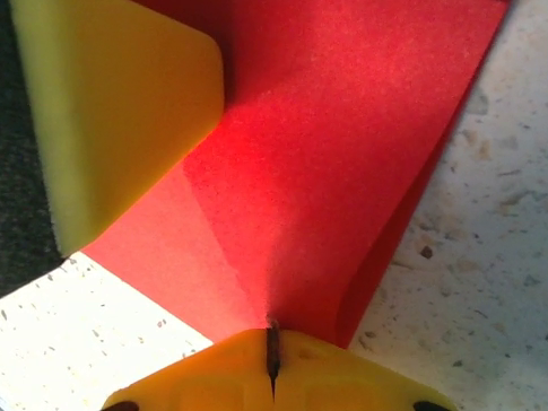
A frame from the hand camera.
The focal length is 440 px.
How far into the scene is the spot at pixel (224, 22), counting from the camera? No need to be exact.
Approximately 77 mm.
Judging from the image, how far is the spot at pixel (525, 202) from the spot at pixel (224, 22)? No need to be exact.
Close to 57 mm.
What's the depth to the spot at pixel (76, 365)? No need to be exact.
It's 157 mm away.
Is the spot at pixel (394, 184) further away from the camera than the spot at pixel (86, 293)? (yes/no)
No
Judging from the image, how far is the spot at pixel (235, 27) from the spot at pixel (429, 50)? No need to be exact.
Somewhere around 33 mm.
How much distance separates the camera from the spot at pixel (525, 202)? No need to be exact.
The depth is 64 mm.
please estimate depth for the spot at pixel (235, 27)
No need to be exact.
The depth is 76 mm.
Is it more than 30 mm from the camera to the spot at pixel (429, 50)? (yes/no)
Yes
